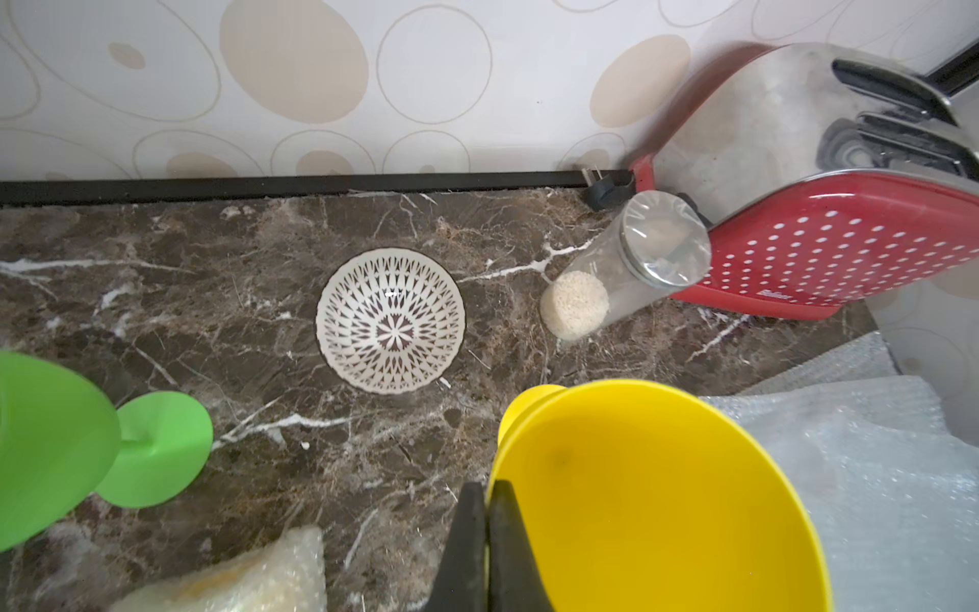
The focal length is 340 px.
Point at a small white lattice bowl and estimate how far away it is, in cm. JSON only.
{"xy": [389, 311], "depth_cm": 31.0}
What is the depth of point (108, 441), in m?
0.17
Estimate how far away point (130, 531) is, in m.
0.23
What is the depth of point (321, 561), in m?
0.22
